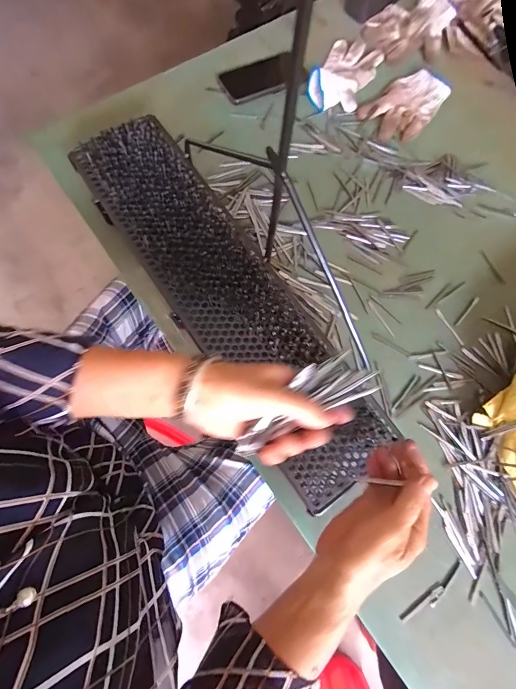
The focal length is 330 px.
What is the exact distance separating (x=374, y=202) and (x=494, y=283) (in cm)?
24.0

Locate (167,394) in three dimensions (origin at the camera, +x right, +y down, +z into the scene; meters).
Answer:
(-0.074, 0.041, 0.266)

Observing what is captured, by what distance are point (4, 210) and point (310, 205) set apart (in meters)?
1.47

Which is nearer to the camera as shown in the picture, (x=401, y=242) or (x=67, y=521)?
(x=67, y=521)

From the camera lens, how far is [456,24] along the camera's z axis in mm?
681

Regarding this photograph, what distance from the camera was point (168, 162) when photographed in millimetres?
473

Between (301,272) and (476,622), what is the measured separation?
52.3 centimetres

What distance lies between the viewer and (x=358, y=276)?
1.745ft

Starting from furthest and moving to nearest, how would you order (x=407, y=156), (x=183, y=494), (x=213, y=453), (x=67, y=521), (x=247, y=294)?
(x=407, y=156) → (x=213, y=453) → (x=183, y=494) → (x=247, y=294) → (x=67, y=521)

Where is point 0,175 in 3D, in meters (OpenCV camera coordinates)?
(-1.075, -0.703, 1.365)

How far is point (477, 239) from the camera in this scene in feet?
1.86

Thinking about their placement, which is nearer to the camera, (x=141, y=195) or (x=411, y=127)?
(x=141, y=195)

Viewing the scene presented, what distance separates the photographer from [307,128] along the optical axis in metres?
0.61

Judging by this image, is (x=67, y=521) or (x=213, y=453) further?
(x=213, y=453)

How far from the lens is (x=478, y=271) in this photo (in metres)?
0.55

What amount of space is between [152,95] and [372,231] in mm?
495

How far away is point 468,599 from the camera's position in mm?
422

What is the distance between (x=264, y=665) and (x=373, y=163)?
703 millimetres

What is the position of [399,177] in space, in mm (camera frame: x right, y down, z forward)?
(252, -297, 584)

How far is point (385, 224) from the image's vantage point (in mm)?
558

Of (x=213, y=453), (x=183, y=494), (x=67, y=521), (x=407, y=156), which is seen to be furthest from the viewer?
(x=407, y=156)

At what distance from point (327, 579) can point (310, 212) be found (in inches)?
20.16

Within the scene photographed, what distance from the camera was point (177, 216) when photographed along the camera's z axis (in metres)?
0.45
